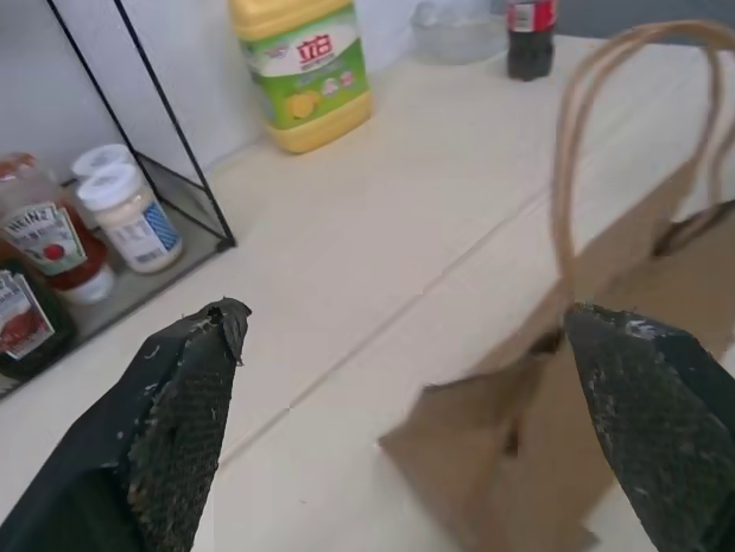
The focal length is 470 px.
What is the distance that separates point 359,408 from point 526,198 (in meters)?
0.26

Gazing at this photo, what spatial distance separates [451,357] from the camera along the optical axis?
1.096 ft

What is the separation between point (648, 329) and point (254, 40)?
1.713ft

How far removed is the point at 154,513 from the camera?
0.06m

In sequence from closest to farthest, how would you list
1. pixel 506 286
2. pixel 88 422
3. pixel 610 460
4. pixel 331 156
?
pixel 88 422, pixel 610 460, pixel 506 286, pixel 331 156

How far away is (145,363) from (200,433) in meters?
0.01

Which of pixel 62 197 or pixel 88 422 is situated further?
pixel 62 197

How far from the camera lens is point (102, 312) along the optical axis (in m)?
0.44

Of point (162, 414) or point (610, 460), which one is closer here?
point (162, 414)

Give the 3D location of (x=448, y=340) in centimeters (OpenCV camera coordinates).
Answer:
(5.9, 4.8, 34.6)

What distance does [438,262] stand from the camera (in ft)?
1.33

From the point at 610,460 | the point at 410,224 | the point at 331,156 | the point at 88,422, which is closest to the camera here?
the point at 88,422

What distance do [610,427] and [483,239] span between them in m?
0.34

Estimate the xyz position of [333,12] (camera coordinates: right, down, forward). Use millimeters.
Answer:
(-39, -298, 523)

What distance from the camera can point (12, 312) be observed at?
14.37 inches

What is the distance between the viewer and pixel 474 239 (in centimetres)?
41.6

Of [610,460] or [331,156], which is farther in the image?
[331,156]

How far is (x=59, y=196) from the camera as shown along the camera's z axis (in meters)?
0.41

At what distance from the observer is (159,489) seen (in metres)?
0.06

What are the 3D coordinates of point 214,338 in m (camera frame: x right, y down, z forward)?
(-0.027, 0.011, 0.083)

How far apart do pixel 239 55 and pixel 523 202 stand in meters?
0.41

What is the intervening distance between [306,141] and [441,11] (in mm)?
354

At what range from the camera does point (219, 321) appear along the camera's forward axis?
8.4cm
